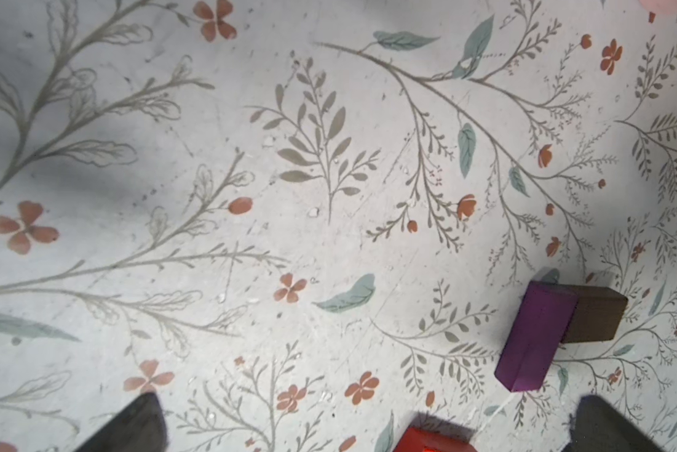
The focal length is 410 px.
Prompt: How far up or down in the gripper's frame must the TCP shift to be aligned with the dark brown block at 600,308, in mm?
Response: You'd move 92 millimetres down.

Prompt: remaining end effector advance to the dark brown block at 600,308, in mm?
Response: Around 131 millimetres to go.

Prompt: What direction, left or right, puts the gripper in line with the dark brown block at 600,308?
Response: I'm going with right.

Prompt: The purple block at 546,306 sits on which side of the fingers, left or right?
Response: Right, judging by the image.

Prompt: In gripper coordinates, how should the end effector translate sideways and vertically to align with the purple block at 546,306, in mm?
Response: You'd move 95 millimetres right and 71 millimetres down.

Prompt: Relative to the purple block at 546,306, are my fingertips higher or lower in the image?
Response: The fingertips are lower in the image.

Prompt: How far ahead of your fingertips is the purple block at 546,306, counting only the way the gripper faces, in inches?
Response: The purple block at 546,306 is 4.3 inches ahead.

